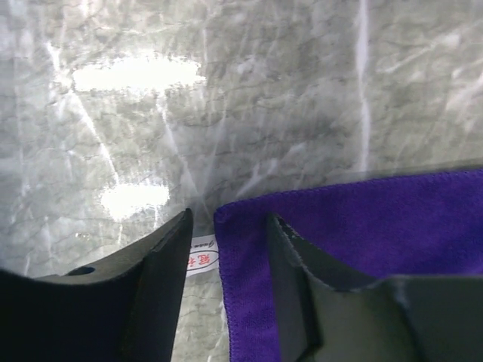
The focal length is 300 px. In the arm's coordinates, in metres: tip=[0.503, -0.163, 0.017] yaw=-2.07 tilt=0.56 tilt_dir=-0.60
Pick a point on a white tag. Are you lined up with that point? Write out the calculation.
White tag: pixel (204, 253)
Where the gripper would land: (228, 216)
Gap right in the picture ≈ -0.013 m
Gap up in the picture ≈ -0.023 m
Picture right, in the arm's axes = (cos(yaw), sin(yaw)) = (cos(-2.07), sin(-2.07)) = (-0.479, -0.878)
Picture up, in the arm's axes = (-sin(yaw), cos(yaw)) = (0.878, -0.479)
Move = gap right · picture right + gap up · picture up = -0.013 · (-0.479, -0.878) + (-0.023) · (0.878, -0.479) = (-0.014, 0.022) m
Target = tip + move = (0.503, -0.163) + (-0.014, 0.022) = (0.489, -0.141) m
Distance to move = √((-0.014)² + 0.022²) = 0.026 m
Lined up (within 0.02 m)? 0.026 ≥ 0.02, so no
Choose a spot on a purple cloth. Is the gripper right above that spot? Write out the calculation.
Purple cloth: pixel (403, 224)
Where the gripper would land: (228, 216)
Gap right in the picture ≈ 0.093 m
Gap up in the picture ≈ -0.005 m
Picture right, in the arm's axes = (cos(yaw), sin(yaw)) = (cos(-2.07), sin(-2.07)) = (-0.479, -0.878)
Picture up, in the arm's axes = (-sin(yaw), cos(yaw)) = (0.878, -0.479)
Move = gap right · picture right + gap up · picture up = 0.093 · (-0.479, -0.878) + (-0.005) · (0.878, -0.479) = (-0.049, -0.079) m
Target = tip + move = (0.503, -0.163) + (-0.049, -0.079) = (0.454, -0.242) m
Distance to move = √((-0.049)² + (-0.079)²) = 0.093 m
Lined up (within 0.02 m)? 0.093 ≥ 0.02, so no
